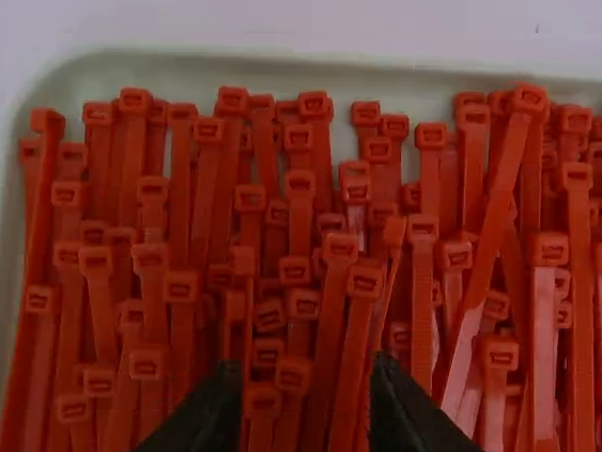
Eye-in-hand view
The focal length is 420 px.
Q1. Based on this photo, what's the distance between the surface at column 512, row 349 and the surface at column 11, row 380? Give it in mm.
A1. 141

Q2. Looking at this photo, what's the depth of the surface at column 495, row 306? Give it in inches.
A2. 4.7

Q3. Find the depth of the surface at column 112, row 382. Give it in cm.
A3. 11.1

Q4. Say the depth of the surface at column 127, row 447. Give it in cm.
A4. 11.1

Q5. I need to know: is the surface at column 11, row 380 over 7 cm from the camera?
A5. Yes.

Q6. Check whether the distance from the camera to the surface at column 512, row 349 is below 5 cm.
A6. No.

